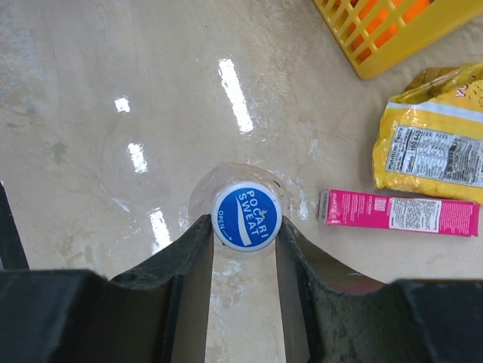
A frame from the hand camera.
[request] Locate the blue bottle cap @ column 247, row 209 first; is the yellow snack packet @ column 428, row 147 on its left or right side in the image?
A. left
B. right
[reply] B.
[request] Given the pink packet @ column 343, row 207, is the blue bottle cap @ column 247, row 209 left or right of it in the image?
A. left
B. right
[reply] A.
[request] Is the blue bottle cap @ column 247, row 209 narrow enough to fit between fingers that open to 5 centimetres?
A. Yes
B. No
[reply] A.
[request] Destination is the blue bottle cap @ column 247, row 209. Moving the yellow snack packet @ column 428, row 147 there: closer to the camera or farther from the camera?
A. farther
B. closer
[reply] B.
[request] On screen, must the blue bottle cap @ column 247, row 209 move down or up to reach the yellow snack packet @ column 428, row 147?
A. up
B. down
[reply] A.
